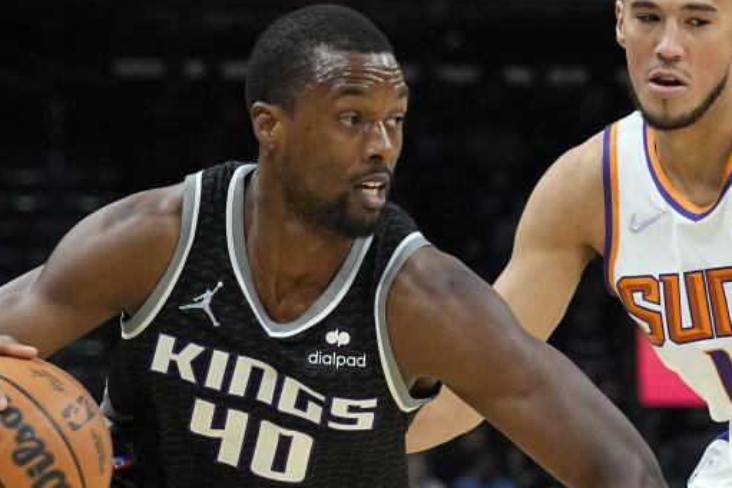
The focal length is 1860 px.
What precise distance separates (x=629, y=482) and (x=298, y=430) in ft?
2.63

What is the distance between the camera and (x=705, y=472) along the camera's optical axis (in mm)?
4513

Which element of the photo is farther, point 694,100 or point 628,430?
point 694,100

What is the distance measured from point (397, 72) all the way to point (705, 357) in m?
1.08

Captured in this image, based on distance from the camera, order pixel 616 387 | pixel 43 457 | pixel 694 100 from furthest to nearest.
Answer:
1. pixel 616 387
2. pixel 694 100
3. pixel 43 457

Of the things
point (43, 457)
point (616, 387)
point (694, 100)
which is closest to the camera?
point (43, 457)

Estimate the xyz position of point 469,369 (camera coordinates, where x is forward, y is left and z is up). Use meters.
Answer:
(3.63, -0.20, -0.25)

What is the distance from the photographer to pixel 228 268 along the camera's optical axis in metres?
3.89

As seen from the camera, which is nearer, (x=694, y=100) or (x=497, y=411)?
(x=497, y=411)

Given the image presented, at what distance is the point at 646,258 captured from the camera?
4.36 m

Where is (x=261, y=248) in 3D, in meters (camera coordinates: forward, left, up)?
(3.92, 0.22, -0.01)

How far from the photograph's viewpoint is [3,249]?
19.3m

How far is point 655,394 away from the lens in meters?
14.6

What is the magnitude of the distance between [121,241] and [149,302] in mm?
146

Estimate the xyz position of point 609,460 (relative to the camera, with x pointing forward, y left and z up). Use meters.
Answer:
(3.39, -0.45, -0.40)

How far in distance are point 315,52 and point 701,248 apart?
1093 mm

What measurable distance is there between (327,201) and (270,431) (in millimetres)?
495

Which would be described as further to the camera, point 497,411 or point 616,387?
point 616,387

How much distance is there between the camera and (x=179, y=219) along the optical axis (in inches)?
154

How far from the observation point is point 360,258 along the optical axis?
3.89 m

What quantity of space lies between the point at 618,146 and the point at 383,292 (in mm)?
995

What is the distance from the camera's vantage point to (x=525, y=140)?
21.1 m

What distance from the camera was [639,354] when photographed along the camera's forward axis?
15.9 meters
